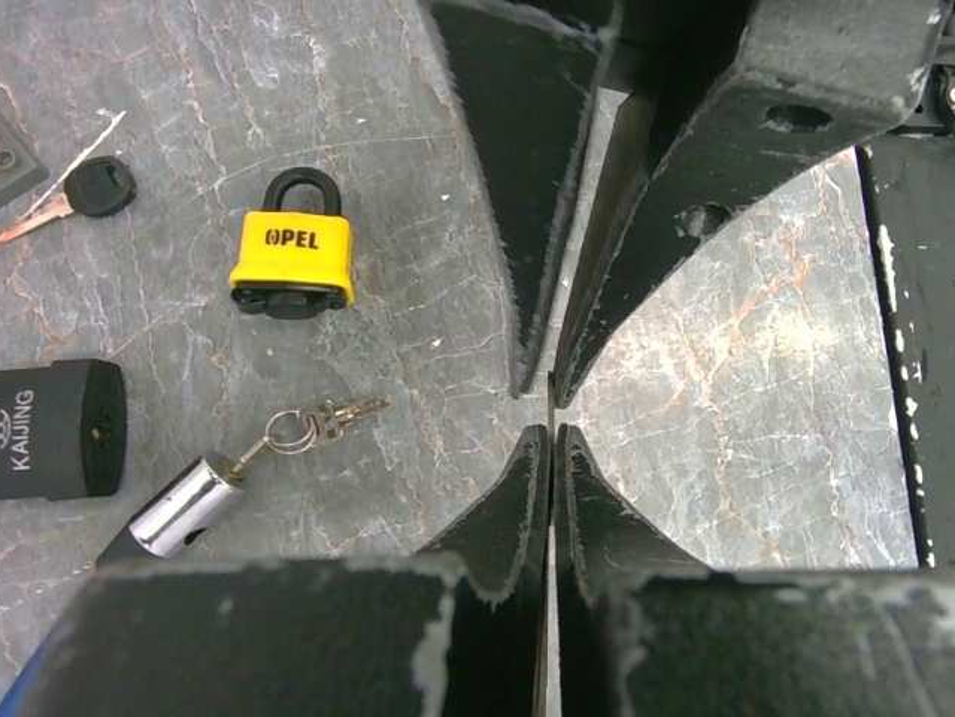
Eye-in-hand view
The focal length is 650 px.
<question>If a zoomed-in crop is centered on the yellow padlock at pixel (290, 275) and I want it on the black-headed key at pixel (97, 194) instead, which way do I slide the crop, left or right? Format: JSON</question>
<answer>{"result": "left"}</answer>
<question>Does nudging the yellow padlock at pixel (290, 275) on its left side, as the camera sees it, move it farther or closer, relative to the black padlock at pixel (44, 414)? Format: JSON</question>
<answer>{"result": "farther"}</answer>
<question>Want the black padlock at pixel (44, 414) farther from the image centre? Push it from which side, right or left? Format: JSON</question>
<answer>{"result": "right"}</answer>
